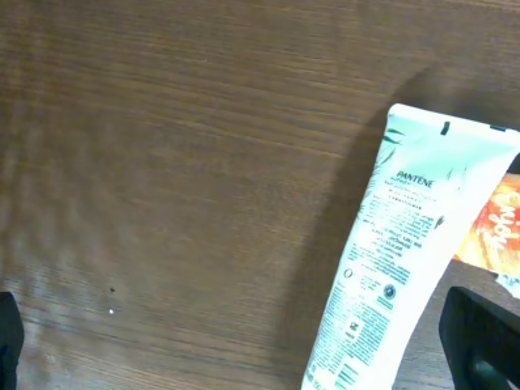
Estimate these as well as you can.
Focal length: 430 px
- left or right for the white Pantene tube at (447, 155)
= right
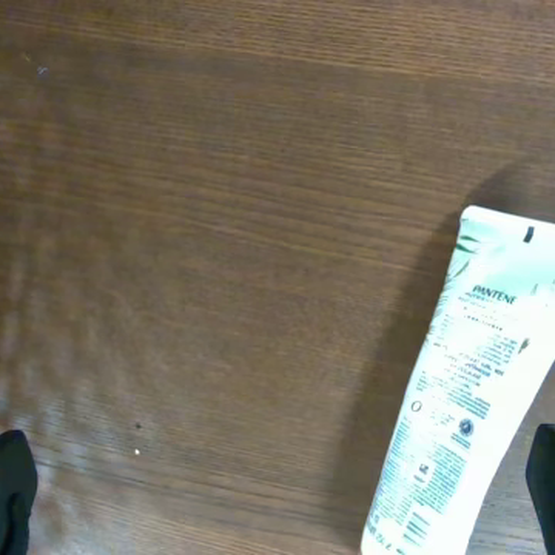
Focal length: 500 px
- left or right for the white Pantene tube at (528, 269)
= right
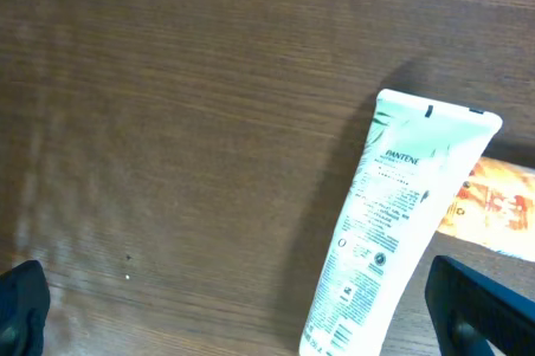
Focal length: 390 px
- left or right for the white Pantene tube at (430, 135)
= right
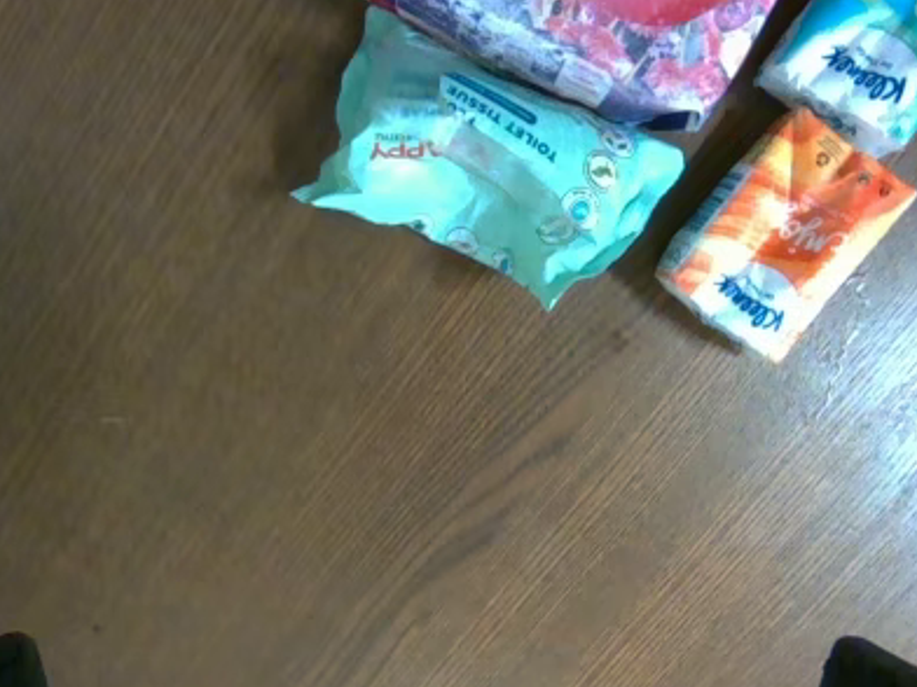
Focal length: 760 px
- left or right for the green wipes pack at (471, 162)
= right
